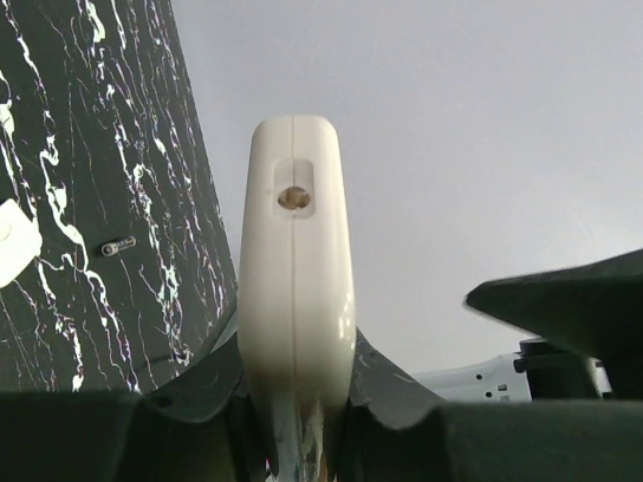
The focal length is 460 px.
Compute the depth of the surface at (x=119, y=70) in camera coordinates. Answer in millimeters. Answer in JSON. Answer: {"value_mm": 452}
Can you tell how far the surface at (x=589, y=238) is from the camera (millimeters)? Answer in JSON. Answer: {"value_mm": 776}
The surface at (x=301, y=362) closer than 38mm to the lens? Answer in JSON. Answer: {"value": false}
